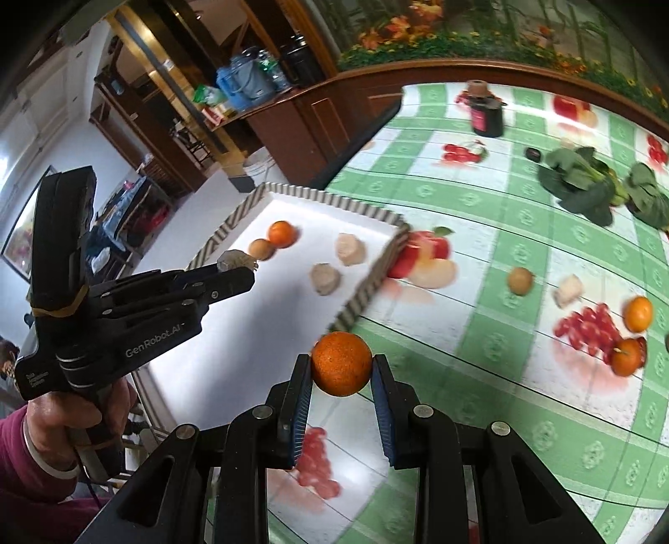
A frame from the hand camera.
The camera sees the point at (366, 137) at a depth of 0.393 metres.
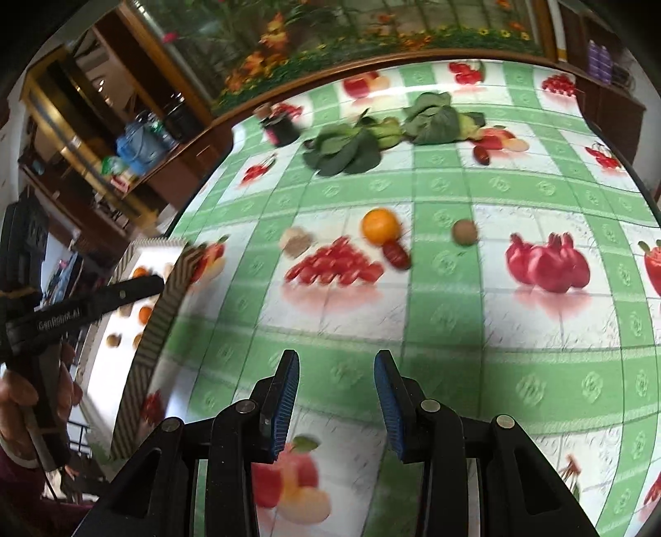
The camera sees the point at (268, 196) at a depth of 0.339 metres.
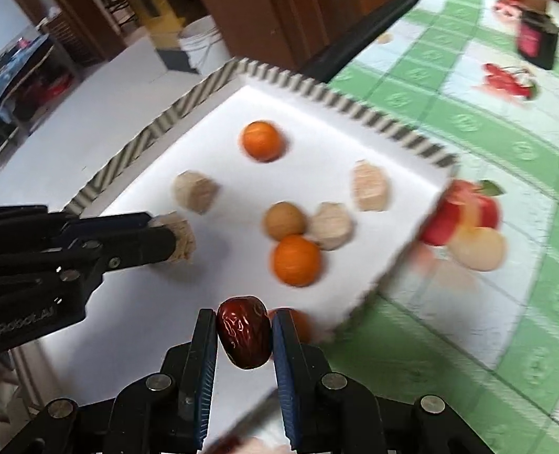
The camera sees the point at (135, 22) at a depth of 3.298 metres.
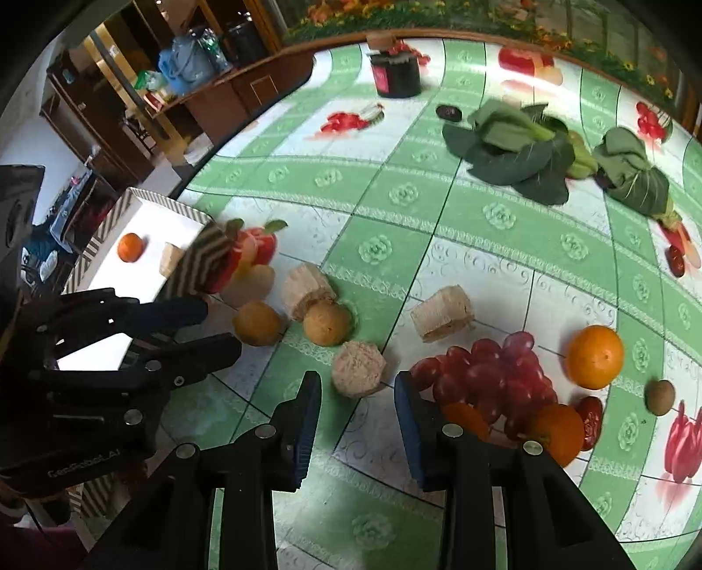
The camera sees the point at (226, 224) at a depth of 0.216 metres.
